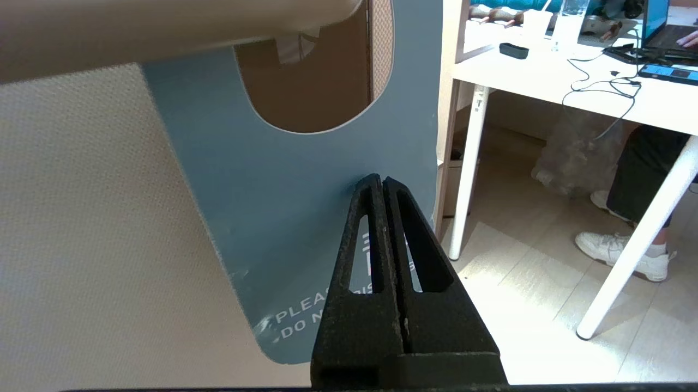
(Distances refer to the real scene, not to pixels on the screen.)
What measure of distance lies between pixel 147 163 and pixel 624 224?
1.78 m

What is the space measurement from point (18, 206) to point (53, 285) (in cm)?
3.9

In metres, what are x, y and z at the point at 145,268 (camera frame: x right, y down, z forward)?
(-0.092, 0.027, 0.159)

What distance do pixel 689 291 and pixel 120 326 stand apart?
5.414 ft

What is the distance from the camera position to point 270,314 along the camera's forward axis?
14.0 centimetres

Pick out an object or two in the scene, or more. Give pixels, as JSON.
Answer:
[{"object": "pale blurred bar", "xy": [163, 32]}, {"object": "sign", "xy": [262, 179]}]

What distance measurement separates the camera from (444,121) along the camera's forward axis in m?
1.05

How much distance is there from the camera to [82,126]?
0.12m

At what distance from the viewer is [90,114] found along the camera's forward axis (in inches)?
4.62

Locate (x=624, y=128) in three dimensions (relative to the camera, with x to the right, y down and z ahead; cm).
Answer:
(106.7, -30.8, 134.7)

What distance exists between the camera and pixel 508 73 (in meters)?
0.86

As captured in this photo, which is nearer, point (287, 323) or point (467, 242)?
point (287, 323)

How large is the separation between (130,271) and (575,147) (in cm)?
172.3

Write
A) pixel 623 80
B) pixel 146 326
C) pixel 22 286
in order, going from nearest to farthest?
1. pixel 22 286
2. pixel 146 326
3. pixel 623 80

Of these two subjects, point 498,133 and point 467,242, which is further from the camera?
point 498,133

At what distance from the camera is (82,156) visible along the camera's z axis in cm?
12.3

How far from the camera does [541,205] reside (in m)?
1.57

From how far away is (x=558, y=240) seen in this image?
1.40 meters
